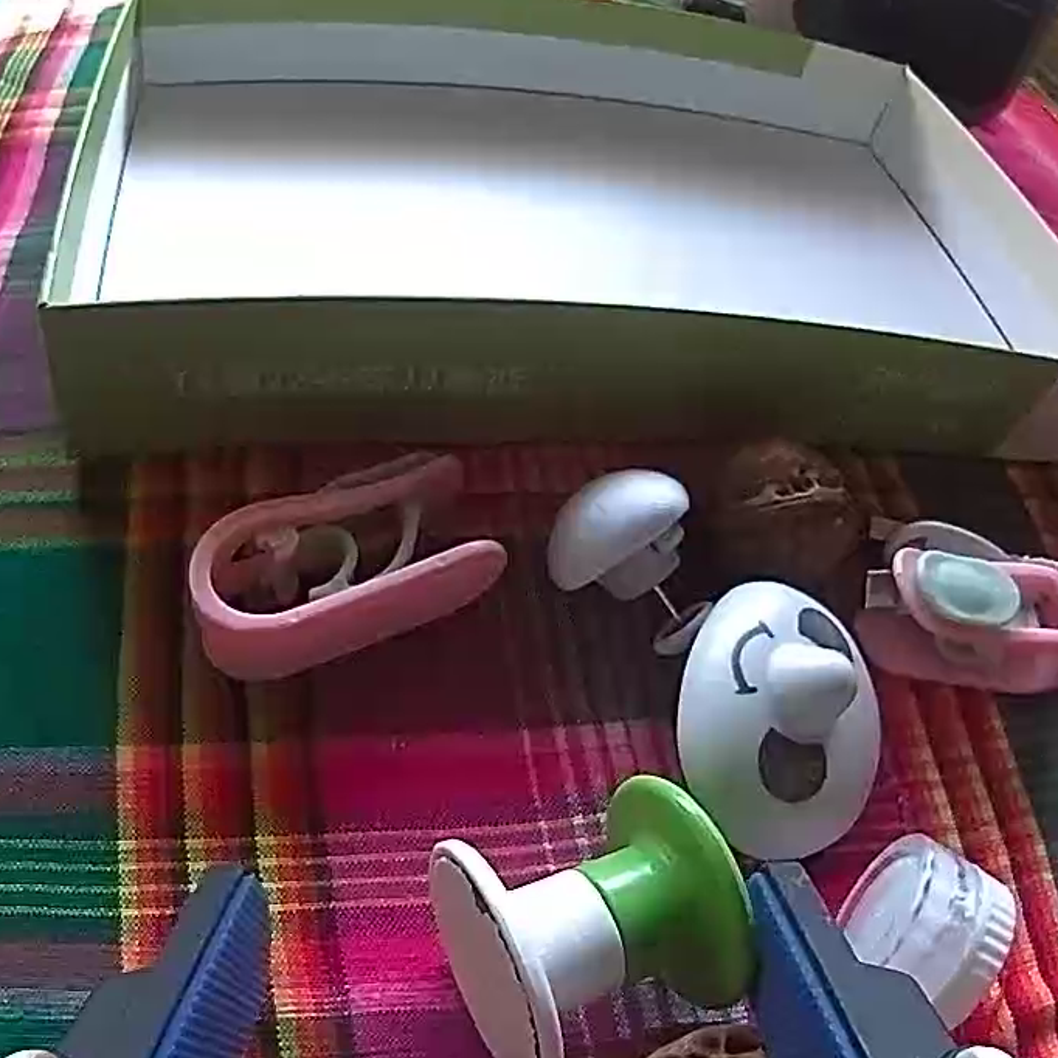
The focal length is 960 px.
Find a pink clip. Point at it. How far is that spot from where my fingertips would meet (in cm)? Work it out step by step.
Where the fingertips would meet: pixel (499, 888), depth ≈ 13.1 cm
Pink clip: pixel (255, 554), depth ≈ 13.9 cm
Ahead = object depth - fingertip depth = 13.9 - 13.1 = 0.8 cm
Right of the fingertips ≈ -3.6 cm
Down from the fingertips ≈ -4.7 cm
Total distance = sqrt(ahead^2 + right^2 + down^2) = sqrt(0.8^2 + (-3.6)^2 + (-4.7)^2) = 6.0 cm
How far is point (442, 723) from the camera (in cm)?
14.7
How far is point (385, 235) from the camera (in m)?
0.203
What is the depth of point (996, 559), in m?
0.167
